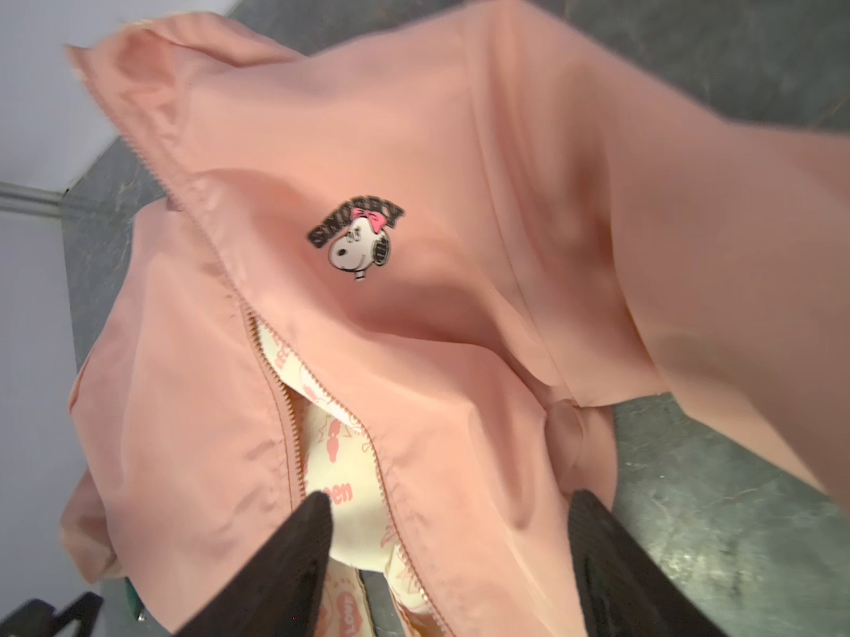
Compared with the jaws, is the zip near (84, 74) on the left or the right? left
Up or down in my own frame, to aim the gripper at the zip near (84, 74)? up
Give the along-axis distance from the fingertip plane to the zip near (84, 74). 6.5in
